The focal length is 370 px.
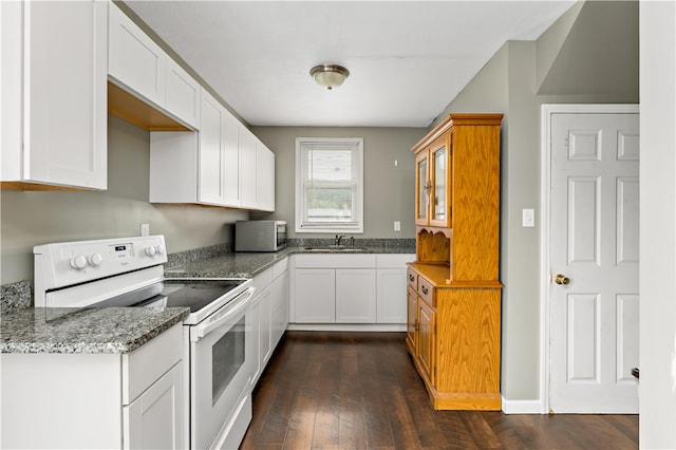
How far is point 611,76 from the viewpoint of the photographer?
227 centimetres

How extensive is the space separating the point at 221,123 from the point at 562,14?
225cm

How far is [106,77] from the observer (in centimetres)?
140

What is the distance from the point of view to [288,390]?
8.71ft

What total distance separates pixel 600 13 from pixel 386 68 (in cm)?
134

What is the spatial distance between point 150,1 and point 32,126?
1.27 m

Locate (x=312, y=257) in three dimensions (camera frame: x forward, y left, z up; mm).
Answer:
(4043, 286, -356)

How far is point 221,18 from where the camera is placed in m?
2.10

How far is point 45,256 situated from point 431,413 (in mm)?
2265

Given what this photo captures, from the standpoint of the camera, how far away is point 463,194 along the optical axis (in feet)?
7.89

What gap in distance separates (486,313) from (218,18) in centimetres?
246

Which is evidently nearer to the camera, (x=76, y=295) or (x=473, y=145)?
(x=76, y=295)

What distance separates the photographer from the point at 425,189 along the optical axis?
10.3ft

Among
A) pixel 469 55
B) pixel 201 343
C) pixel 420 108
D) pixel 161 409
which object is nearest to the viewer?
pixel 161 409

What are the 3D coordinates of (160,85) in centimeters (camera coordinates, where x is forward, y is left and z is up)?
(178, 86, 68)

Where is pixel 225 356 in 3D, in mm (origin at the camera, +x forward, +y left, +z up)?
(1845, 567, -663)

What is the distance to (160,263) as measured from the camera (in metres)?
2.21

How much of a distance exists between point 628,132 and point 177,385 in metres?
2.91

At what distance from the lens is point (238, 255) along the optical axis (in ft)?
11.8

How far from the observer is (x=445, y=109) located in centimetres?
378

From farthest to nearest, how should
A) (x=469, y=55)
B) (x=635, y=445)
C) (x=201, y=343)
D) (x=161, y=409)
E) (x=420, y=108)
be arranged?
(x=420, y=108) → (x=469, y=55) → (x=635, y=445) → (x=201, y=343) → (x=161, y=409)

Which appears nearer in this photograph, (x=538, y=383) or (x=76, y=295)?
(x=76, y=295)

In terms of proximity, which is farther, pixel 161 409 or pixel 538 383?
pixel 538 383
